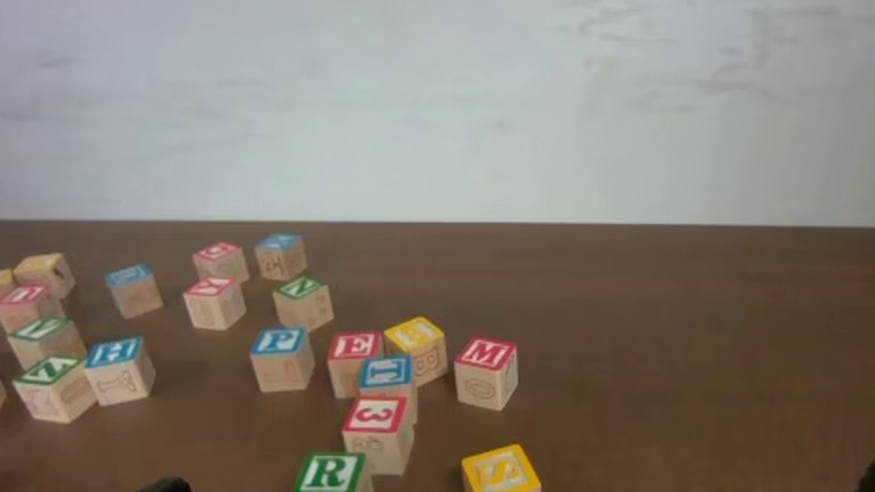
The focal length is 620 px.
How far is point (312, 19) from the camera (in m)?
0.565
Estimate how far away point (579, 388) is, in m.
0.395
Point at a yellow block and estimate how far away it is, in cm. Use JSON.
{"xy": [502, 475], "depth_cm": 29.2}
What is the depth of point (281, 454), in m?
0.355
